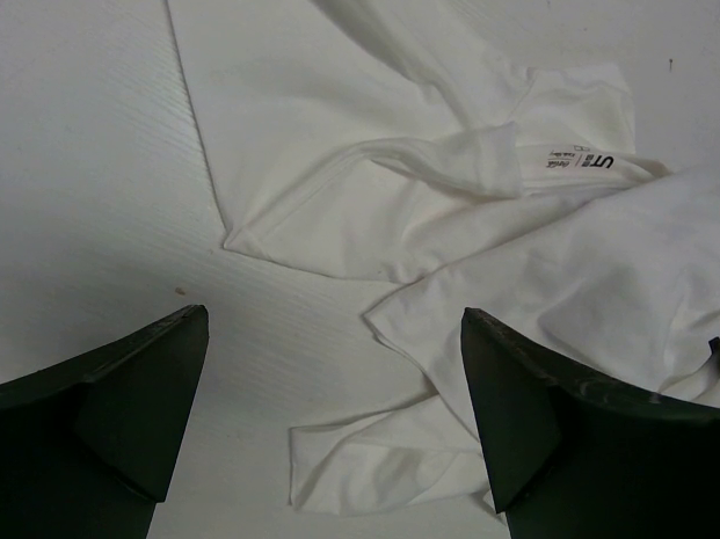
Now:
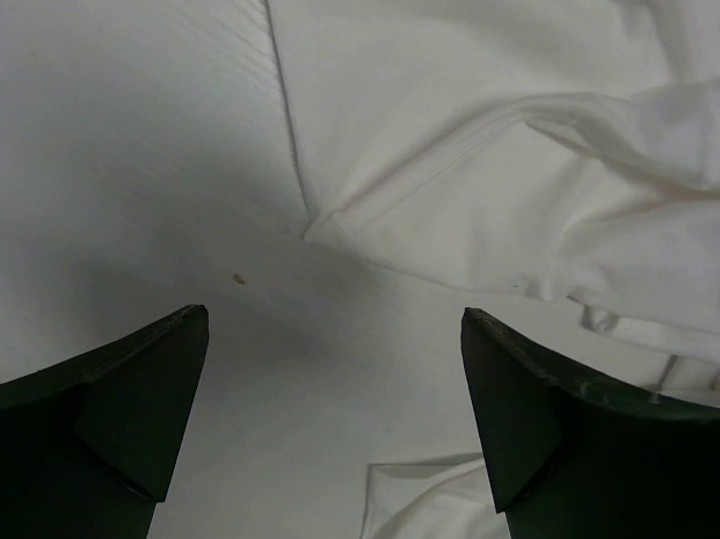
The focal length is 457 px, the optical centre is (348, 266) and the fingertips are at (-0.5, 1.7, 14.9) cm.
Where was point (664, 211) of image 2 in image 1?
[467, 212]
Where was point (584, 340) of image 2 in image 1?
[437, 308]
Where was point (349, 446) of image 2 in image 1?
[272, 414]
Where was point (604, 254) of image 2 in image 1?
[435, 244]
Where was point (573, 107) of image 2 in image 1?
[393, 146]
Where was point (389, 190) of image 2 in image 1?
[280, 208]
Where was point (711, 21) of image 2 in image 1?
[475, 93]
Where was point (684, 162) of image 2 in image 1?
[468, 177]
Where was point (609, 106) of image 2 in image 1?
[417, 145]
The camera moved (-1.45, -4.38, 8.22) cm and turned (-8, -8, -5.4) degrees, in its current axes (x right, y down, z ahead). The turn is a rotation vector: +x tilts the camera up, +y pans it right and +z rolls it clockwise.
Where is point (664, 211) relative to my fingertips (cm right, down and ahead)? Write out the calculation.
In image 1: (467, 212)
Lens distortion: small
Corrected for the turn = (467, 212) rotated by (8, 8, 5.4) degrees = (551, 157)
Disparity in x = 551 - 664 = -113 px
Pixels from centre = 551 - 348 = 203 px
Depth = (focal length · move right - pixels from centre · move ahead) / disparity = (457 · (-1.45) - 203 · 8.22) / (-113) = (-662.65 - 1668.66) / (-113) = -2331.31 / (-113) = 20.6 cm
Right of the camera ≈ 14.5 cm
Down from the camera ≈ -2.5 cm
From the fingertips = (right, down, depth) - fingertips = (14.5, -2.5, 20.6) - (-0.5, 1.7, 14.9) = (15.0, -4.2, 5.7) cm
Between the fingers? no
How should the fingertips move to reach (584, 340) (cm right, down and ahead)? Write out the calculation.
In image 1: (437, 308)
Lens distortion: small
Corrected for the turn = (437, 308) rotated by (8, 8, 5.4) degrees = (503, 256)
Disparity in y = 256 - 340 = -84 px
Pixels from centre = 256 - 266 = -10 px
Depth = (focal length · move down - pixels from centre · move ahead) / disparity = (457 · (-4.38) - (-10) · 8.22) / (-84) = (-2001.66 - (-82.2)) / (-84) = -1919.46 / (-84) = 22.9 cm
Right of the camera ≈ 12.0 cm
Down from the camera ≈ 3.7 cm
From the fingertips = (right, down, depth) - fingertips = (12.0, 3.7, 22.9) - (-0.5, 1.7, 14.9) = (12.5, 2.0, 8.0) cm
Between the fingers? no
